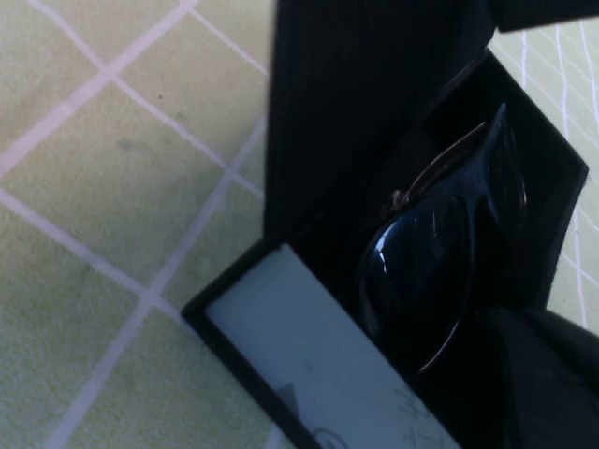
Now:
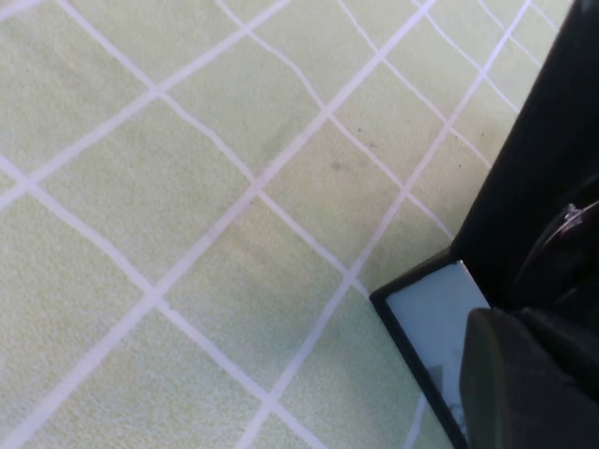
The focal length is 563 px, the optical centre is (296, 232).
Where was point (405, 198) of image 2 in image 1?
[232, 182]
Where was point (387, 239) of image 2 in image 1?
[208, 238]
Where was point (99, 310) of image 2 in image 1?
out of view
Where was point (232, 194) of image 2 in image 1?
out of view
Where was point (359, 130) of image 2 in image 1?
[160, 97]
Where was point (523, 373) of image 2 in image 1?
on the gripper
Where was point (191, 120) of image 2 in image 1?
out of view
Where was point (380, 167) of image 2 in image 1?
[193, 144]
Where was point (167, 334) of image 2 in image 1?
out of view
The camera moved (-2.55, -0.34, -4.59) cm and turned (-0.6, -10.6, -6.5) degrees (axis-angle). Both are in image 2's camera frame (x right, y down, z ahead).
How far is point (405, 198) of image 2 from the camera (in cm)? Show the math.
Same point in image 1: (232, 182)
Lens distortion: small
Without the rotation = (232, 182) rotated by (0.6, 10.6, 6.5) degrees = (343, 175)
Parallax in x = 343 − 405 = -62 px
Pixels from centre = 343 − 296 = 47 px
Depth = (focal length × move right − pixels from centre × move ahead) / parallax = (563 × (-2.55) − 47 × (-4.59)) / (-62) = (-1435.65 − (-215.73)) / (-62) = -1219.92 / (-62) = 19.7 cm
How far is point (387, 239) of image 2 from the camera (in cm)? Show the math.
Same point in image 1: (208, 238)
Lens distortion: small
Without the rotation = (208, 238) rotated by (0.6, 10.6, 6.5) degrees = (313, 228)
Parallax in x = 313 − 387 = -74 px
Pixels from centre = 313 − 296 = 17 px
Depth = (focal length × move right − pixels from centre × move ahead) / parallax = (563 × (-2.55) − 17 × (-4.59)) / (-74) = (-1435.65 − (-78.03)) / (-74) = -1357.62 / (-74) = 18.3 cm
